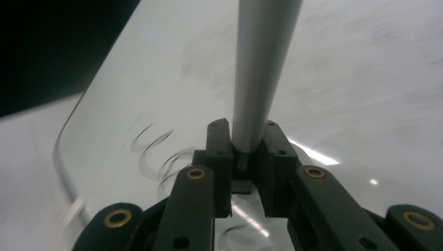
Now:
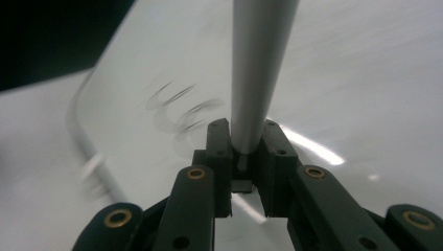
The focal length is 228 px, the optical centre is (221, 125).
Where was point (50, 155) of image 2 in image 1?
[35, 194]
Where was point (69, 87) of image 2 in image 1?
[59, 116]
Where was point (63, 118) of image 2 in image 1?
[50, 151]
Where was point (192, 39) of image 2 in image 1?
[172, 80]
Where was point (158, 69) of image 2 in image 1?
[139, 110]
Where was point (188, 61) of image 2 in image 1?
[168, 103]
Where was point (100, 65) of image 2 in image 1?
[85, 100]
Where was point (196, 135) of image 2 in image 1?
hidden
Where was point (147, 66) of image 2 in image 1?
[129, 105]
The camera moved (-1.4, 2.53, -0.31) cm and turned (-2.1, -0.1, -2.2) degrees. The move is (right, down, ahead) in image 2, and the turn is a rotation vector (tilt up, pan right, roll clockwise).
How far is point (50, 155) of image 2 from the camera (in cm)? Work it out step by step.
In image 1: (35, 194)
Lens distortion: small
Without the rotation = (35, 194) rotated by (2.1, 0.1, 2.2) degrees = (35, 178)
Disparity in y = 178 - 155 = 23 px
Pixels from centre = 178 - 125 = 53 px
Depth = (focal length × move down - pixels from centre × move ahead) / disparity = (228 × 2.53 - 53 × (-0.31)) / 23 = (576.84 - (-16.43)) / 23 = 593.27 / 23 = 25.8 cm
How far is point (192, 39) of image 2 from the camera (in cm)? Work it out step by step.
In image 1: (172, 80)
Lens distortion: small
Without the rotation = (172, 80) rotated by (2.1, 0.1, 2.2) degrees = (174, 69)
Disparity in y = 69 - 39 = 30 px
Pixels from centre = 69 - 125 = -56 px
Depth = (focal length × move down - pixels from centre × move ahead) / disparity = (228 × 2.53 - (-56) × (-0.31)) / 30 = (576.84 - 17.36) / 30 = 559.48 / 30 = 18.6 cm
